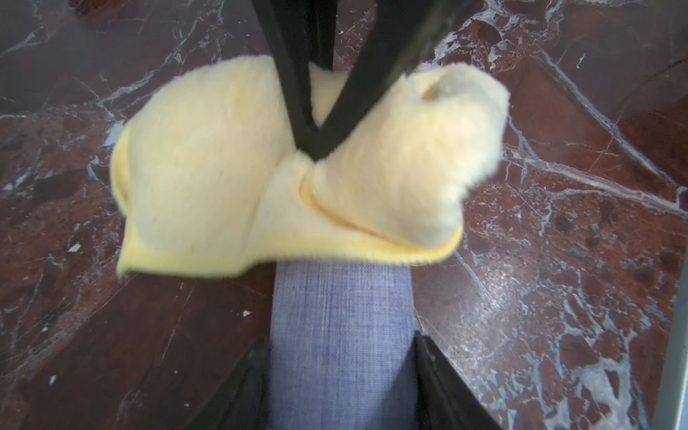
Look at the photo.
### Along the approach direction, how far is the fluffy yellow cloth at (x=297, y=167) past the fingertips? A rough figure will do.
Close to 0.03 m.

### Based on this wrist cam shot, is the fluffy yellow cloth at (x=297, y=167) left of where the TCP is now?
Yes.

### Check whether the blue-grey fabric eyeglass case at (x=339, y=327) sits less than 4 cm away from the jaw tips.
Yes.

